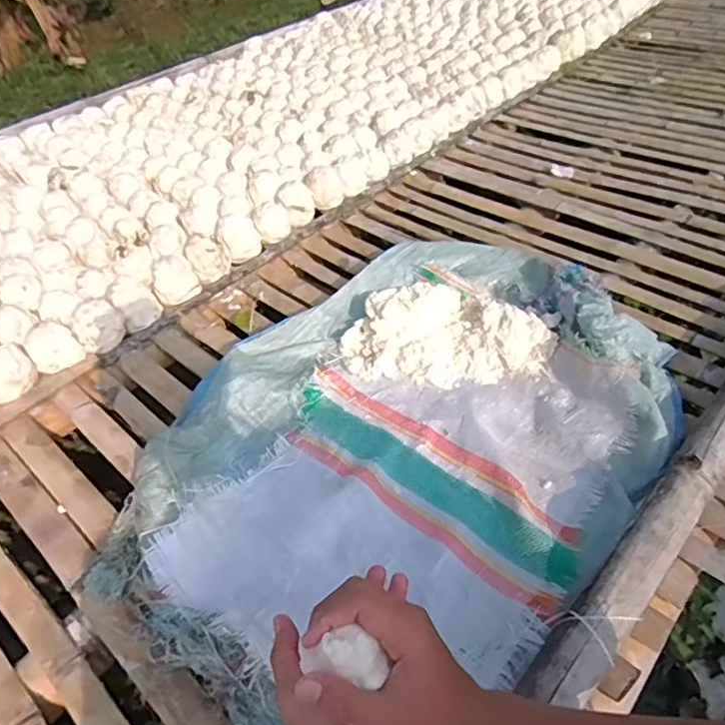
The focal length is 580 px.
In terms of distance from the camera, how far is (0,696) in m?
0.70

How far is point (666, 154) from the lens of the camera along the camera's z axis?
1336 millimetres

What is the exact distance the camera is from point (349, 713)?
365 mm

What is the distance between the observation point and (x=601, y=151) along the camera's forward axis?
141.9cm

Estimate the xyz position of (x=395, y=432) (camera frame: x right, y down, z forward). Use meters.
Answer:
(0.054, 0.108, 0.889)

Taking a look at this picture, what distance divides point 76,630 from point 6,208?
39.29 inches

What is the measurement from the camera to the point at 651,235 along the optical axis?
3.698 ft

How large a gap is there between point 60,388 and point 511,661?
2.834 feet

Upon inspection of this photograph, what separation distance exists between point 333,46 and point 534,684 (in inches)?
75.23

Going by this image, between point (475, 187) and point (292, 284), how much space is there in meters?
0.52

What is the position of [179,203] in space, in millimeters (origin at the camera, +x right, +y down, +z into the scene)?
(-395, -348, 1335)

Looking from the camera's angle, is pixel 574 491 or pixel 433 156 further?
pixel 433 156

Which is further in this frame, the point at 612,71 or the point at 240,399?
the point at 612,71

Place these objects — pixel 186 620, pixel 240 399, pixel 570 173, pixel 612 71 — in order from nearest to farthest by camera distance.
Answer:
pixel 186 620 < pixel 240 399 < pixel 570 173 < pixel 612 71

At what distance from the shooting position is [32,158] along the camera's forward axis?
154.3 cm

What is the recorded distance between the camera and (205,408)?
3.038ft

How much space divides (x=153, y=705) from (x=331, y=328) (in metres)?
0.63

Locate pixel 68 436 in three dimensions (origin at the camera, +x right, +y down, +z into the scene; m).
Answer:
(-0.494, 0.127, 1.047)

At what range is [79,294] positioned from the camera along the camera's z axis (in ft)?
3.75

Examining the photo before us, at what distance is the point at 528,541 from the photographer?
0.70 m

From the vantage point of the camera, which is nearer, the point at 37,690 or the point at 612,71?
the point at 37,690

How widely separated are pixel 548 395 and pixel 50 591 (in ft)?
2.42

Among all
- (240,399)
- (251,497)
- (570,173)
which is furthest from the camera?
(570,173)
